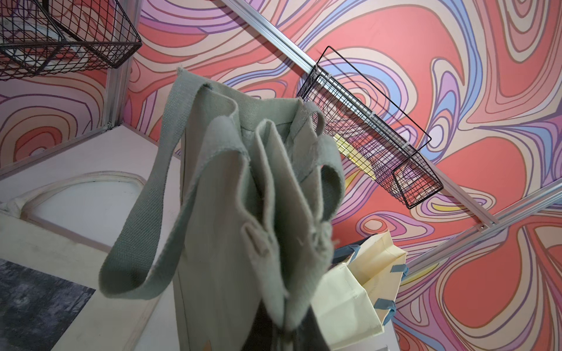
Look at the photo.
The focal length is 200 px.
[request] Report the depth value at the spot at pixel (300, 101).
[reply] 13.2 centimeters.
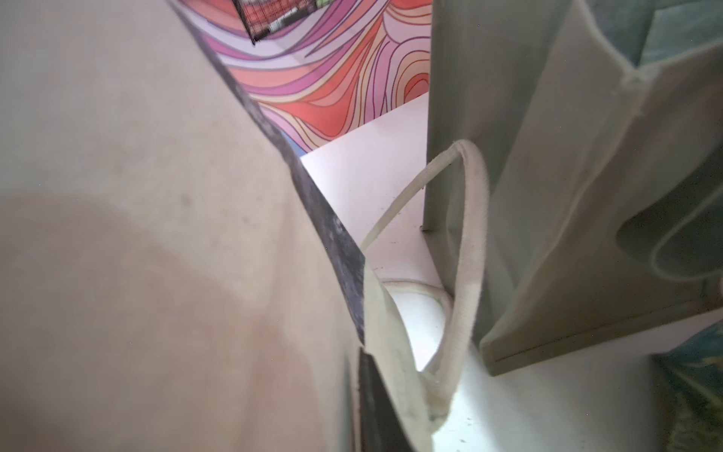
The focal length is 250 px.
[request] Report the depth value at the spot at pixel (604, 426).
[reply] 24.1 centimeters.
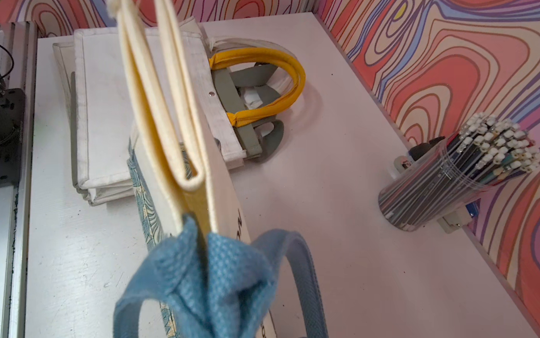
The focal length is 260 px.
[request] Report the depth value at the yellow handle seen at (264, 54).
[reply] 55.3 centimeters.
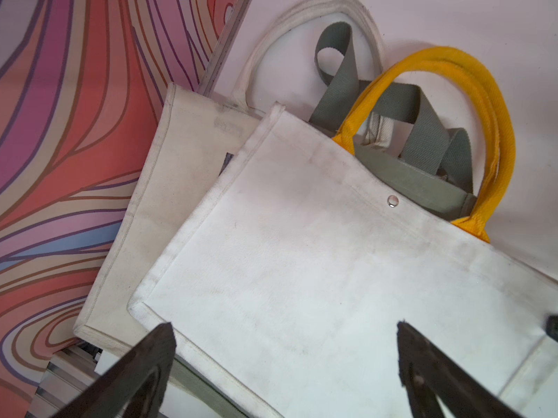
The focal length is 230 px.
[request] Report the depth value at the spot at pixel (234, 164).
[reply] 22.6 centimeters.
